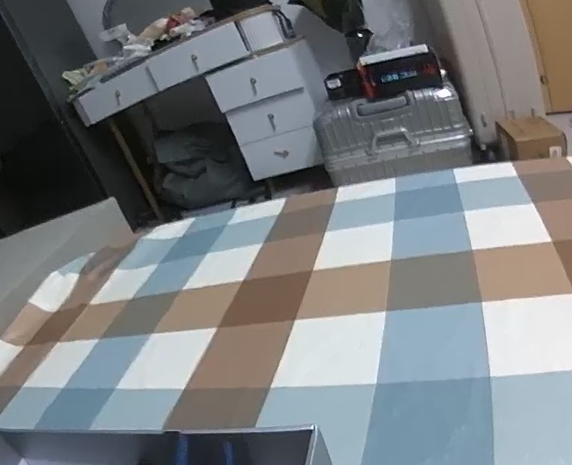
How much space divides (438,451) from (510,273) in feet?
0.478

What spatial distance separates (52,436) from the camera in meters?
0.177

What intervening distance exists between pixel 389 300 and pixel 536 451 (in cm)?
14.8

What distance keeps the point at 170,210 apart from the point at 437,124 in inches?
49.32

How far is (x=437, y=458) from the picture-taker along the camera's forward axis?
17.7 cm

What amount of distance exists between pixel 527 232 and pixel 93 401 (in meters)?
0.352

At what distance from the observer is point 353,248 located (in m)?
0.371

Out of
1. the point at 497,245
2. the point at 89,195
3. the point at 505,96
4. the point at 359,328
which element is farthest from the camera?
the point at 89,195

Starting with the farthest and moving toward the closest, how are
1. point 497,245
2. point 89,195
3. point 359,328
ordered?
1. point 89,195
2. point 497,245
3. point 359,328

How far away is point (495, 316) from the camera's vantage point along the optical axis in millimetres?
247

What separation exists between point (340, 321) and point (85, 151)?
6.163ft

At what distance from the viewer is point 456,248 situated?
0.322 m

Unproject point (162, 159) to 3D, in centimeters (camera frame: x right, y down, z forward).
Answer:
(-54.5, -34.2, 198.0)

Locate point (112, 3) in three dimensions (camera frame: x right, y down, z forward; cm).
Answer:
(-75.9, -115.6, 187.5)

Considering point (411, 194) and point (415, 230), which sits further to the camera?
point (411, 194)

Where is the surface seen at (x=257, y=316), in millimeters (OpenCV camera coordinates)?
(-21, 62, 326)

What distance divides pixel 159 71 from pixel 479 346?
1.648 m

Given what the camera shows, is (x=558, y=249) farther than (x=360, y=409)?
Yes

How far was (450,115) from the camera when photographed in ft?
4.133

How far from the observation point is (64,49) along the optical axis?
6.129 ft

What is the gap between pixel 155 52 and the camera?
159.7 centimetres

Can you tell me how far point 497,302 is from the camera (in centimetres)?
25.7

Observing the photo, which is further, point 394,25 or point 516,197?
point 394,25
